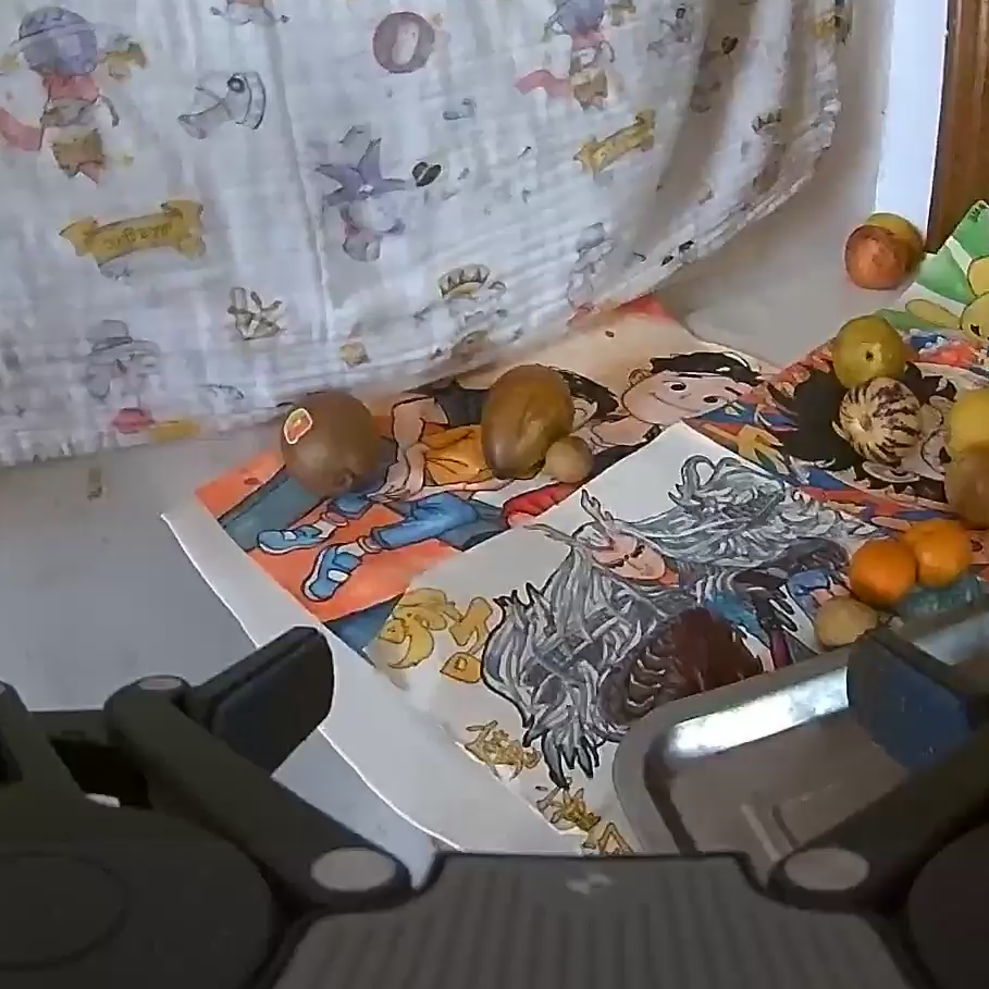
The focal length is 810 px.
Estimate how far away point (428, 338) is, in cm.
47.5
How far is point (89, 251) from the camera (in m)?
0.329
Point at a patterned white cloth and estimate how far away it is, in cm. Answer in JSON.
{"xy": [175, 60], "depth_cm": 31.9}
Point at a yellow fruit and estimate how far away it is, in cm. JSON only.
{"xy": [869, 349], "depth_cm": 53.1}
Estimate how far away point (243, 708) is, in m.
0.094
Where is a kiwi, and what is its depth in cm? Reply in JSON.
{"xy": [332, 447], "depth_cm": 41.8}
